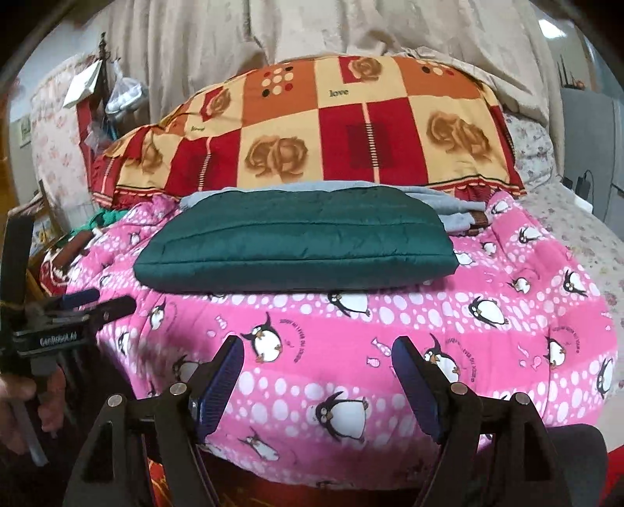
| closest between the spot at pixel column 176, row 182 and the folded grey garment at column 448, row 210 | folded grey garment at column 448, row 210 |
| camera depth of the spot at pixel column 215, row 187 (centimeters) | 68.3 |
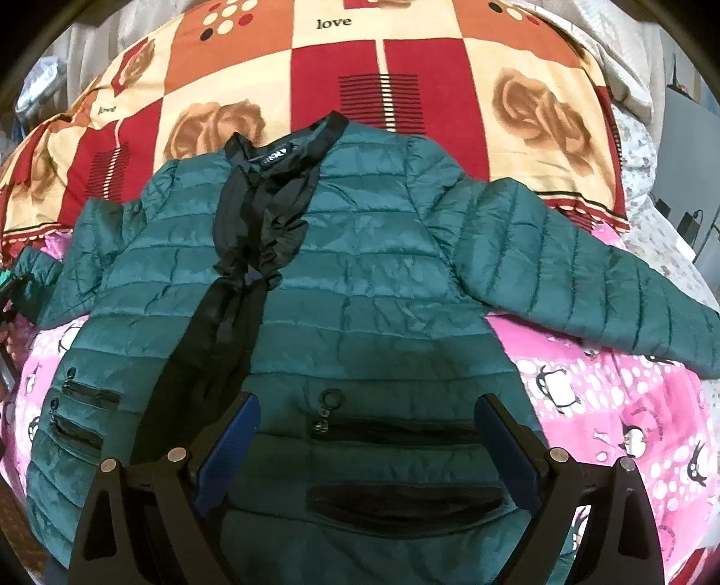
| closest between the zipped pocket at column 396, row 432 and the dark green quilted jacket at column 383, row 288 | zipped pocket |
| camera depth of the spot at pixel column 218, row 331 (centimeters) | 20.4 |
